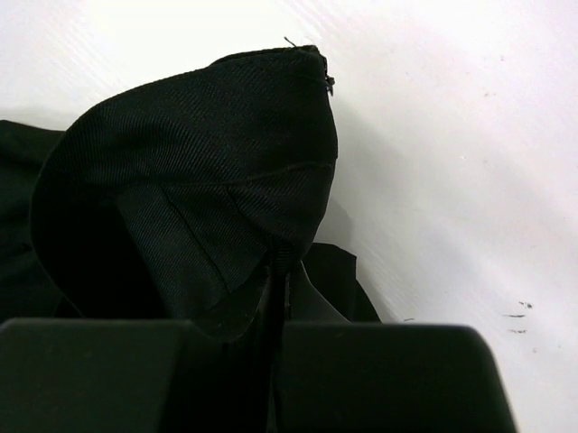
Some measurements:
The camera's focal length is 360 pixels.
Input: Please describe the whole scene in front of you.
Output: I'm looking at a white surface that has a few small dark marks on it. Black cloth with visible seams is folded and bunched up on the left and in the middle, with loose threads at its upper corner. My dark gripper fingers fill the lower part of the view.
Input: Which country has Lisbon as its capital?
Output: Portugal
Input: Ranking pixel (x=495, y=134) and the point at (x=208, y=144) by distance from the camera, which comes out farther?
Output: pixel (x=495, y=134)
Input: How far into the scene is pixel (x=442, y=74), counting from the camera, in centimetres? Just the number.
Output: 22.1
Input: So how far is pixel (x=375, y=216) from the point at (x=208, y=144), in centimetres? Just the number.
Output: 15.9
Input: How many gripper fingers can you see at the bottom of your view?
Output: I can see two gripper fingers.
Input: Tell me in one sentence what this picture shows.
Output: A piece of black fabric lies bunched up on a white surface, with the dark gripper at the bottom of the view.
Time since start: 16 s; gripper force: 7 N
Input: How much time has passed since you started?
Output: 16 seconds have passed since the start.
